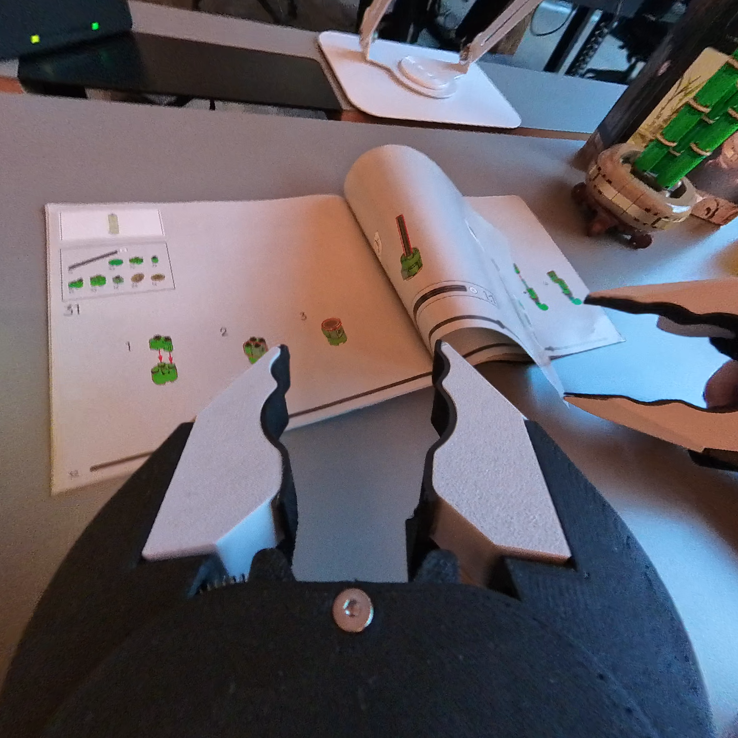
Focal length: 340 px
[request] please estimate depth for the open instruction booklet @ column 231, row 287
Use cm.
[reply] 20.9 cm
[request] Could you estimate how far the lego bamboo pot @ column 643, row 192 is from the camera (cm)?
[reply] 29.9 cm
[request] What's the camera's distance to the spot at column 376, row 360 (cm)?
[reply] 21.1 cm
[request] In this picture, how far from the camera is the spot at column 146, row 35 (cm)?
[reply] 31.4 cm
